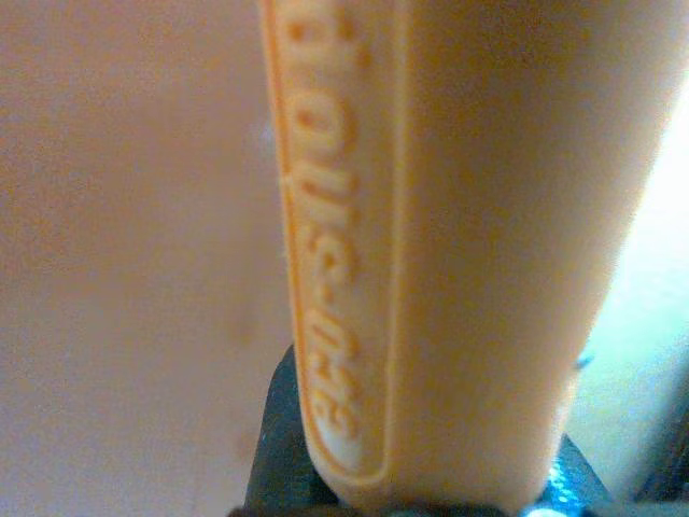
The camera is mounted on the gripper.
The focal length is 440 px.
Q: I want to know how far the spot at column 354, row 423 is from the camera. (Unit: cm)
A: around 6.2 centimeters
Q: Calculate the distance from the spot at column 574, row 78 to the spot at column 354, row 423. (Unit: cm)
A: around 5.0 centimeters
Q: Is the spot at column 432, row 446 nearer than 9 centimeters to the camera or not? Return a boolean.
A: true
